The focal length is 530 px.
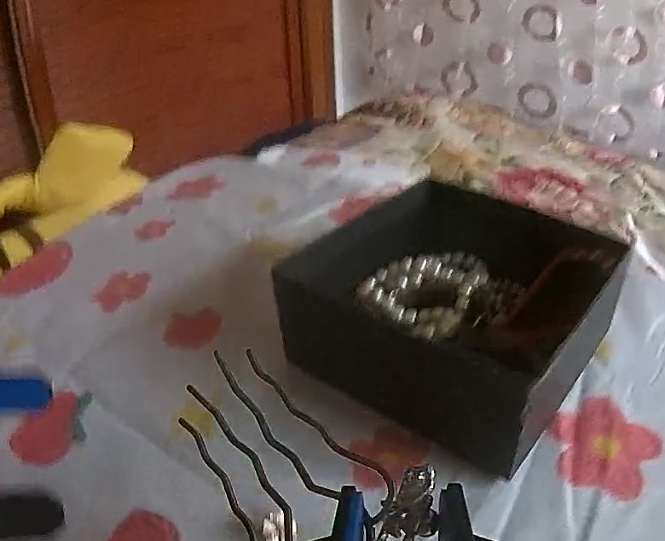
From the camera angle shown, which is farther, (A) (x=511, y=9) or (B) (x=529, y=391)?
(A) (x=511, y=9)

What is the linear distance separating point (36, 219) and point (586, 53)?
182.1 cm

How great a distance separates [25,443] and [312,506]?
0.524 ft

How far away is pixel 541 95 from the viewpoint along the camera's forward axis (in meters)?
1.860

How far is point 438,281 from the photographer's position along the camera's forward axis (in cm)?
27.7

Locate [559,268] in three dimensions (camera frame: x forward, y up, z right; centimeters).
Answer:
(26.0, 0.4, 11.9)

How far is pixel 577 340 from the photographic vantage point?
19.1 cm

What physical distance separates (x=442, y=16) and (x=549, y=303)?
1.993 meters

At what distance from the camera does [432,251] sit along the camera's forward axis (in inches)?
12.55

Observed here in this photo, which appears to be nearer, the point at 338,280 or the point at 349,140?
the point at 338,280

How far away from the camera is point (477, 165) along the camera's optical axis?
1.104m

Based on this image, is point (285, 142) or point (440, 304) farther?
point (285, 142)

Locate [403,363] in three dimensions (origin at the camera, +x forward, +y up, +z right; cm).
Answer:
(19.7, -3.5, 2.7)

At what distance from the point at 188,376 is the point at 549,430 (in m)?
0.179

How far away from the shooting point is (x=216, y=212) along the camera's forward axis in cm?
41.6

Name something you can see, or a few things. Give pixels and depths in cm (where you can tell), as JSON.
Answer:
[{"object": "black jewelry box", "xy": [446, 345]}, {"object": "pearl bracelet", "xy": [426, 298]}, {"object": "hair comb", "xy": [266, 434], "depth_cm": 22.5}]

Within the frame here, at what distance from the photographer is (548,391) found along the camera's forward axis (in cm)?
17.9

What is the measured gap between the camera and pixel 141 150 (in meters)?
0.993
